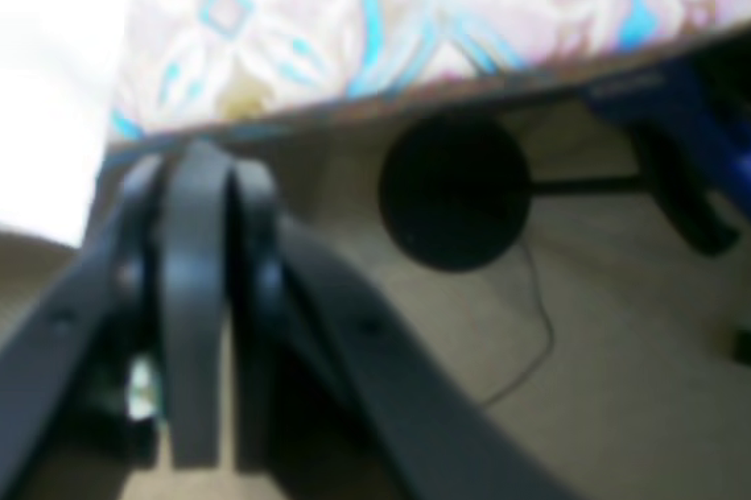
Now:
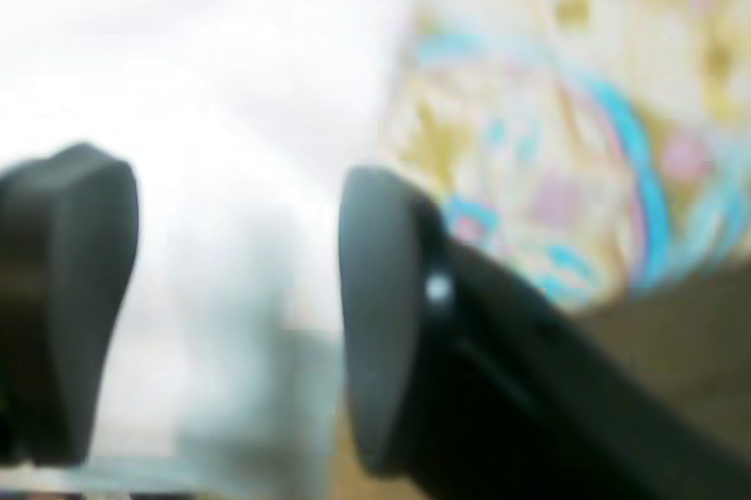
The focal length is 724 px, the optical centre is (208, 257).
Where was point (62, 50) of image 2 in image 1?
out of view
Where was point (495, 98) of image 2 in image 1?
out of view
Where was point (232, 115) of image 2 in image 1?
out of view
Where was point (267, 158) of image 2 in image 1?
out of view
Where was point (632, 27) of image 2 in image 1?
out of view
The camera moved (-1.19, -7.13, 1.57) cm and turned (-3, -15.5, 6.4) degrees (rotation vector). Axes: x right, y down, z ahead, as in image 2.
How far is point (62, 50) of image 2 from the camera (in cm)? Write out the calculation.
In image 1: out of view, so can't triangulate
Depth by eye ≈ 16.3 cm
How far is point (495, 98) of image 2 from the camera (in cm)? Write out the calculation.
In image 1: out of view, so can't triangulate
Depth by eye ≈ 15.9 cm
